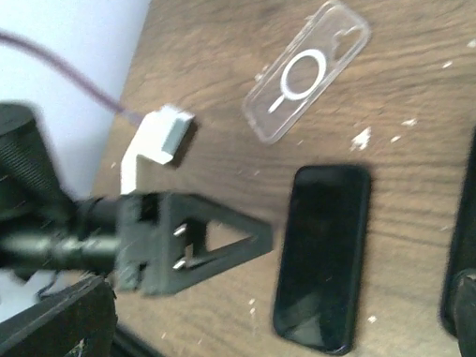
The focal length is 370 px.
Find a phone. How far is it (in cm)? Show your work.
Position in the image: (315, 307)
Opposite edges: (310, 348), (332, 164)
Size in the image = sqrt((332 - 310)^2 + (348 - 164)^2) = 185 px
Physical size ≈ 14.9 cm
Depth = focal length * physical size / size in the image = 370 * 14.9 / 185 = 29.8 cm
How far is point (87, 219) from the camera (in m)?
0.26
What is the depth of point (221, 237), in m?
0.40
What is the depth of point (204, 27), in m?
0.54
